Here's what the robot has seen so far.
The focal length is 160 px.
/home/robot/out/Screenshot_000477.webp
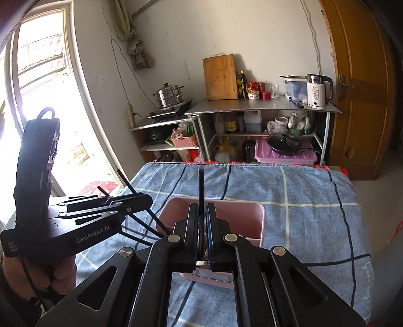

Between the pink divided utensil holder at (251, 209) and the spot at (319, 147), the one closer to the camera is the pink divided utensil holder at (251, 209).
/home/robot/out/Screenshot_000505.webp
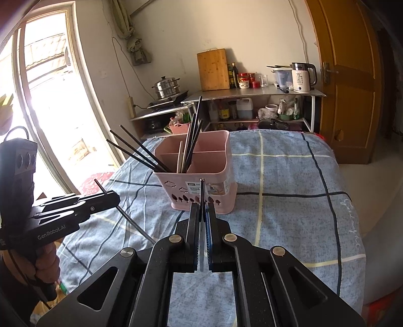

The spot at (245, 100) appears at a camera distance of 135.1 centimetres.
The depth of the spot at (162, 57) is 140.9 centimetres.
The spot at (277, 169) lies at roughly 36.5 centimetres from the camera.
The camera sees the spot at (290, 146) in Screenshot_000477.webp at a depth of 107.1 centimetres.
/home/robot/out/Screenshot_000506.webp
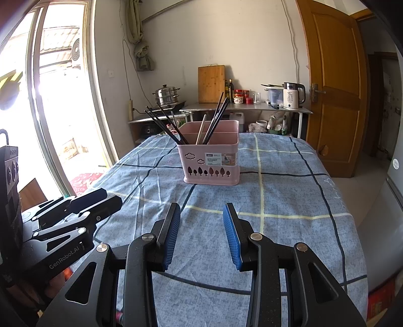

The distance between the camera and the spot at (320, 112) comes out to 104.8 centimetres.
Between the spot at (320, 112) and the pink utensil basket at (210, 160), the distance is 137.9 centimetres.
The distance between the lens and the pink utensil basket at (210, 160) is 36.5 centimetres.
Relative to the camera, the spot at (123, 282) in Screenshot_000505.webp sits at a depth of 4.4 centimetres.
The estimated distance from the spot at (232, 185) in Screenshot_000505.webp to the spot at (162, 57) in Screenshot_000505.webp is 177.9 centimetres.
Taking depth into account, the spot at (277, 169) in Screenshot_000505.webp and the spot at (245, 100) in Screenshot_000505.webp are 121.2 centimetres apart.
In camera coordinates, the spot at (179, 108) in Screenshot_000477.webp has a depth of 123.2 centimetres.
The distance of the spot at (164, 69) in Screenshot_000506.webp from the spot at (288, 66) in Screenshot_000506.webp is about 144.5 centimetres.
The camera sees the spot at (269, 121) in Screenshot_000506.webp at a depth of 143.0 centimetres.
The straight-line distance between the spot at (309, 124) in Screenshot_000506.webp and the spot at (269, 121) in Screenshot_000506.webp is 42.6 centimetres.
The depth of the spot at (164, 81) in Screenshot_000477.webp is 148.8 centimetres.
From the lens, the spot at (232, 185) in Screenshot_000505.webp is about 32.2 centimetres away.
